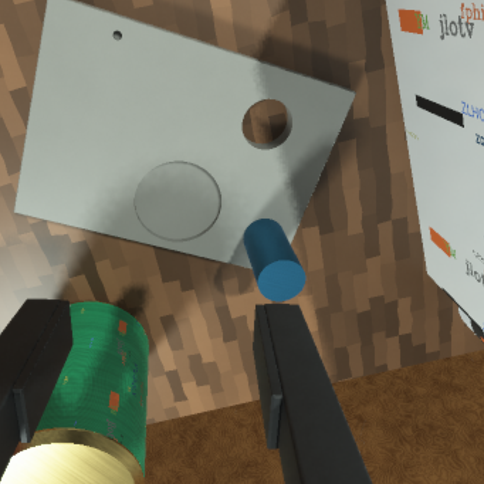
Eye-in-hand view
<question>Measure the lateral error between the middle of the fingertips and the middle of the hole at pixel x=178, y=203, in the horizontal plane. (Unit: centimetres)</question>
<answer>3</answer>
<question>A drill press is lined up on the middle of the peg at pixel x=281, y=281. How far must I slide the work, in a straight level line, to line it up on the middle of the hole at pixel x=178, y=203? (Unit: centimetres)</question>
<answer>6</answer>
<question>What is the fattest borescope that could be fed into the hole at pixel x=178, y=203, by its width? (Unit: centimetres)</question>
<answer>5</answer>
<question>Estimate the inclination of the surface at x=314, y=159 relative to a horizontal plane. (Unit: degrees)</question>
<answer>0</answer>
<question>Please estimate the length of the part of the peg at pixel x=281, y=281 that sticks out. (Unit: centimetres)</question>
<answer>5</answer>
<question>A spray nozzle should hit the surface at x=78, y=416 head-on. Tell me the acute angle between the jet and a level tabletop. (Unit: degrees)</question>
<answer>0</answer>
